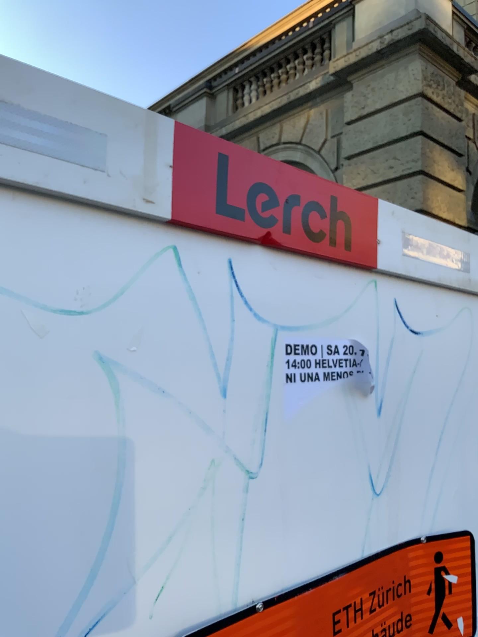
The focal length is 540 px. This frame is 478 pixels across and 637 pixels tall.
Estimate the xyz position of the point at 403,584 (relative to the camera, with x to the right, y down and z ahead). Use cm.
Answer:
(35, 57, 112)

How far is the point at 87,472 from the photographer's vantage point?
0.68 meters

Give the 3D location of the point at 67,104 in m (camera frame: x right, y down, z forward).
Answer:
(-0.21, -0.25, 0.66)

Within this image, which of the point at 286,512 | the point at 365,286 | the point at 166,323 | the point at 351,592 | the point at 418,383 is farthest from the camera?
the point at 418,383

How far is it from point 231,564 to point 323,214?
0.62 metres

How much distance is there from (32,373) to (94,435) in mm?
115

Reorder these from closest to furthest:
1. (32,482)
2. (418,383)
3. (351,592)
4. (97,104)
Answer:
1. (32,482)
2. (97,104)
3. (351,592)
4. (418,383)

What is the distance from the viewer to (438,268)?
125 cm

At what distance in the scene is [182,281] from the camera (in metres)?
0.80

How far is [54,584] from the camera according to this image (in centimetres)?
64

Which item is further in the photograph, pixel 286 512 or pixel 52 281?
pixel 286 512

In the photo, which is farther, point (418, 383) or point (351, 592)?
point (418, 383)

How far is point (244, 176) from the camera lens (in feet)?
2.83

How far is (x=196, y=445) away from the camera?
0.80m

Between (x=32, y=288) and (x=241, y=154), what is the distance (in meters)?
0.39

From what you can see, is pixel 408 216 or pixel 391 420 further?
pixel 408 216

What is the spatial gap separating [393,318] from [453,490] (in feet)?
1.50

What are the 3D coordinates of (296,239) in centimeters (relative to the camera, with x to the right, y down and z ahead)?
(10, -13, 95)

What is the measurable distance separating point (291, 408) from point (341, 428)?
0.49ft

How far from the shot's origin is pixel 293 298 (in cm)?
96

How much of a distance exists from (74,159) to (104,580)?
54cm

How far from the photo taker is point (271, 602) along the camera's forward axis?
857 mm

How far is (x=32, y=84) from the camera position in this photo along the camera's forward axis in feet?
2.08
